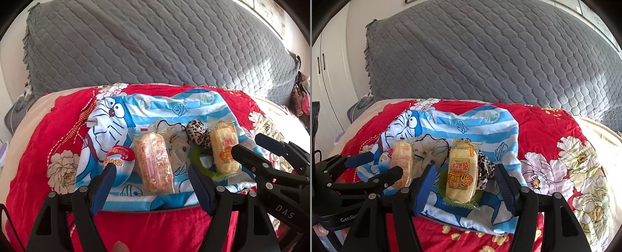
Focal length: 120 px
(1) In three-dimensional space, how far apart are point 454,60 and point 387,193 (meters)?
Solution: Just about 0.485 m.
(2) Depth reading at the red bedspread at pixel 544,132 (meters)?
Solution: Somewhere near 0.261 m.
(3) Point 490,108 or point 476,150: which one is nearer the camera?
Solution: The closer one is point 476,150.
(4) In three-dimensional space, how far apart are the red bedspread at pixel 544,132 and point 476,150 (meters)?
Solution: I get 0.223 m.
(5) How far is point 490,108 away from point 484,65 (meters)?
Solution: I get 0.258 m.
(6) camera to point 454,60 longer than camera to point 458,213?
Solution: Yes.
(7) i need the depth for point 557,81
(Unit: meters)
Solution: Depth: 0.351 m.
(8) For this image, is the camera closer to point 387,193 or not, when compared with point 484,65?
Solution: Yes.
